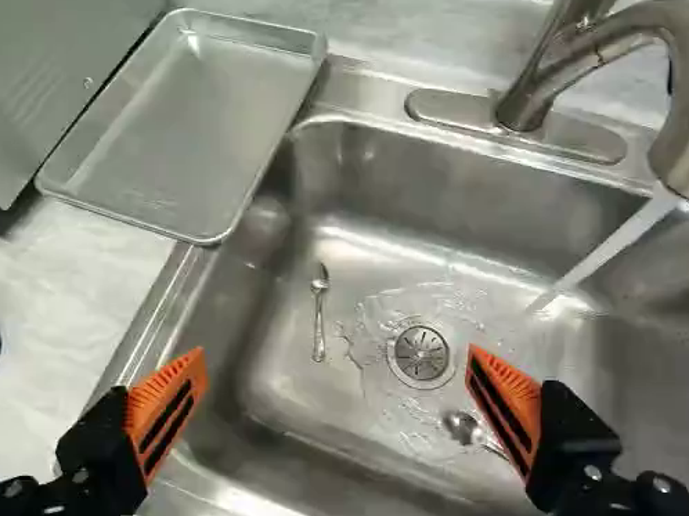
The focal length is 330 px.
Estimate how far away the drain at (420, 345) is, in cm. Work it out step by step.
Actual size ≈ 8.4 cm
Opposite edges: (420, 325), (420, 381)
Apparent size = 381 - 325 = 56 px
Distance = focal length × actual size / apparent size = 330 × 8.4 / 56 = 49.5 cm
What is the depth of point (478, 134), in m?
0.390
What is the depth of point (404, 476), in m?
0.447
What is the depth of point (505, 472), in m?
0.447
